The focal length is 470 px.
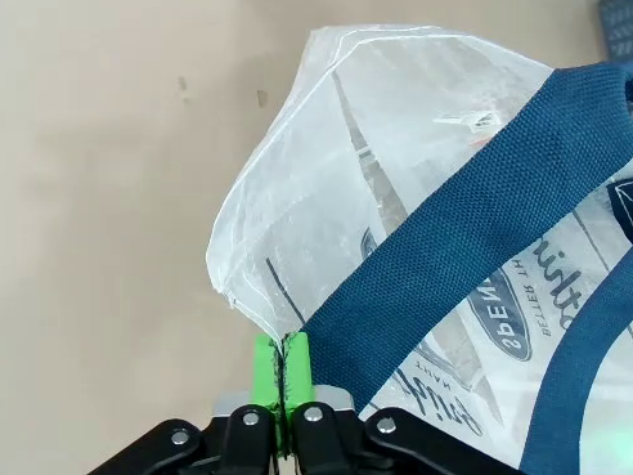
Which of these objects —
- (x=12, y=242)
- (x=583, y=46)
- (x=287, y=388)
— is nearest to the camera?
(x=287, y=388)

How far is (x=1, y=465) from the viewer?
0.322 metres

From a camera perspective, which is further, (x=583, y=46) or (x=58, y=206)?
(x=583, y=46)

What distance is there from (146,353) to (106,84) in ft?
0.677

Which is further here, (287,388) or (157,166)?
(157,166)

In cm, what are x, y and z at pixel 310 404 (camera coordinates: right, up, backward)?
(-0.1, -4.2, -11.1)

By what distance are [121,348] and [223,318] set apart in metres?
0.085

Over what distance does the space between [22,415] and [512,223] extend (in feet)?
1.287

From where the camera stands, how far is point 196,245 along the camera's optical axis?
13.23 inches

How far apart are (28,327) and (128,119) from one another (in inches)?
7.15

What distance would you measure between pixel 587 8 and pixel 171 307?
48.2 cm

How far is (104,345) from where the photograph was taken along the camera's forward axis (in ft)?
1.085

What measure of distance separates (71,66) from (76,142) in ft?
0.191

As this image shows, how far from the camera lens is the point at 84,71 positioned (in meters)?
0.300

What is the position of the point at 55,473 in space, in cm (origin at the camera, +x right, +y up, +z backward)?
(-23.2, -21.1, -33.4)

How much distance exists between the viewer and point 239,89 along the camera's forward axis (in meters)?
0.327

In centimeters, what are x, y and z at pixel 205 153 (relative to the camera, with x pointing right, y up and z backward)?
(-8.0, 6.1, -32.8)

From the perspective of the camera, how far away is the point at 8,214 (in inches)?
11.86

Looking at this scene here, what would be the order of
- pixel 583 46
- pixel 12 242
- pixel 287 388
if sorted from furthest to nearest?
pixel 583 46 → pixel 12 242 → pixel 287 388

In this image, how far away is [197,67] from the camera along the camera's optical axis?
0.318 meters

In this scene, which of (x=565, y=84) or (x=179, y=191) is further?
(x=179, y=191)

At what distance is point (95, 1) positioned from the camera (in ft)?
0.962

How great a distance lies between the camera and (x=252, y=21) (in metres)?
0.321
